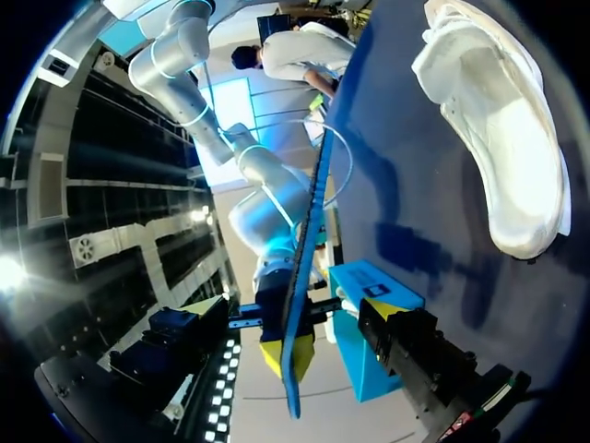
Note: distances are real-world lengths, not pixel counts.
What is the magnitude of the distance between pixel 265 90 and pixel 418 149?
5.902 feet

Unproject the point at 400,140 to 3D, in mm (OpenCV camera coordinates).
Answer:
(221, -175, 330)

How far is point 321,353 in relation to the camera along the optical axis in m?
1.964

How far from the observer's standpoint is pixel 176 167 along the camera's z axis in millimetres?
4628

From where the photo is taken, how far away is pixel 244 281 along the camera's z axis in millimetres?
2671

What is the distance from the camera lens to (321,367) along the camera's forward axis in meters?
1.749

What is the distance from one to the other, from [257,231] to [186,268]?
5.317 metres

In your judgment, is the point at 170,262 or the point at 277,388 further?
the point at 170,262

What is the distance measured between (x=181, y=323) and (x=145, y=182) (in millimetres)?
4967

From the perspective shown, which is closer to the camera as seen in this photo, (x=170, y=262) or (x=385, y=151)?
(x=385, y=151)

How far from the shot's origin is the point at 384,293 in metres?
0.388

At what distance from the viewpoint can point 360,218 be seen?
0.659 m

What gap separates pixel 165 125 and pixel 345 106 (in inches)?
224.90

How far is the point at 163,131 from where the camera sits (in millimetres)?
4053

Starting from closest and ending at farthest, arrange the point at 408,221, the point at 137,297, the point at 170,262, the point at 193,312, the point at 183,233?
the point at 193,312
the point at 408,221
the point at 137,297
the point at 170,262
the point at 183,233

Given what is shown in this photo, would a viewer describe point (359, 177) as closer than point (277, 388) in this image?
Yes

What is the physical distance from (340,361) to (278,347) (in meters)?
2.257

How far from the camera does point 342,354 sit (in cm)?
55.7

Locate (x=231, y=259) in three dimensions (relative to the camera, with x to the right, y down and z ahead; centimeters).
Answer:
(-83.4, 45.8, 253.5)

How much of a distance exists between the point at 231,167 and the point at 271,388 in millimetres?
2371

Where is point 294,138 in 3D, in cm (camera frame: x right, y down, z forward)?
(1.4, -99.9, 208.6)

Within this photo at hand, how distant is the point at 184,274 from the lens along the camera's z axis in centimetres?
457.6

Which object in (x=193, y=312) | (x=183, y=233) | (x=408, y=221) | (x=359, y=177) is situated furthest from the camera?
(x=183, y=233)
